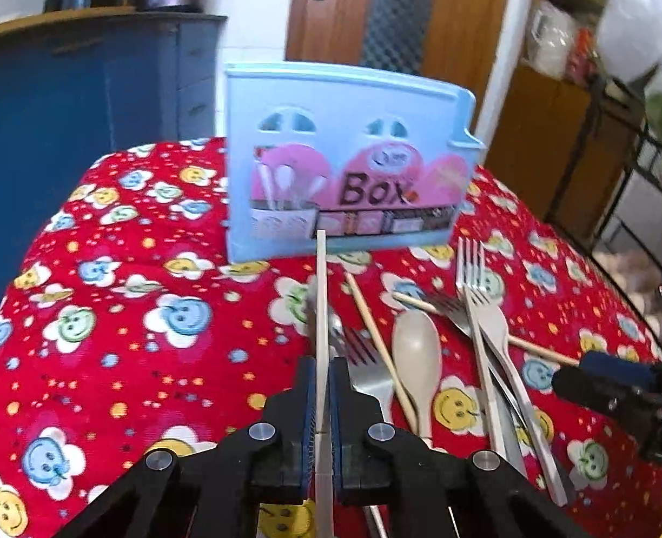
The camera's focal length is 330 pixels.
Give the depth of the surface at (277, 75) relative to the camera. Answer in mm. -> 158mm.
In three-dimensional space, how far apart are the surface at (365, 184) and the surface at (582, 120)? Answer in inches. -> 36.0in.
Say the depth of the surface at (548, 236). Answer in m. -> 0.357m.
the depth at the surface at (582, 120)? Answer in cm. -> 68.0cm.
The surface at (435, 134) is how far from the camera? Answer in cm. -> 20.4cm.
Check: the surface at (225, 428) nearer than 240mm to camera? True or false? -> True.
